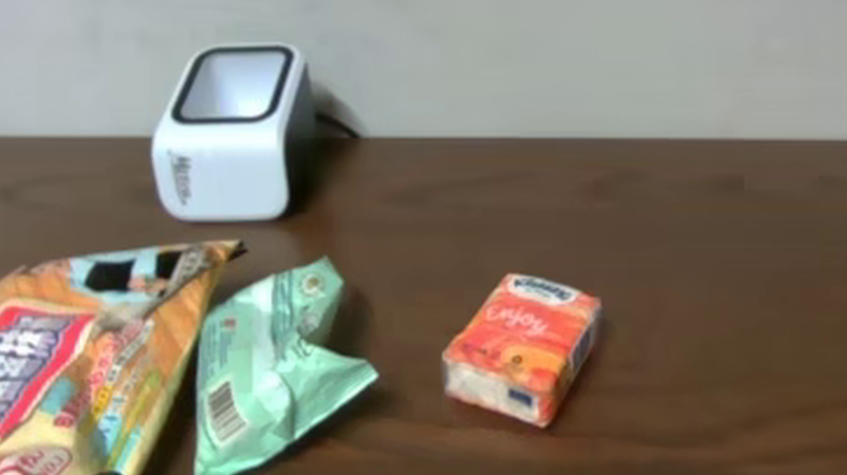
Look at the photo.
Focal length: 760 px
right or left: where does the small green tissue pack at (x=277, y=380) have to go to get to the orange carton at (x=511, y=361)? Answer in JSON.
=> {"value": "right"}
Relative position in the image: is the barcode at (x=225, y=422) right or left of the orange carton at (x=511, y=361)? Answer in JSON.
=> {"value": "left"}
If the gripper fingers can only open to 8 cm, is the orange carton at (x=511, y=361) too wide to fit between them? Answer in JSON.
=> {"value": false}
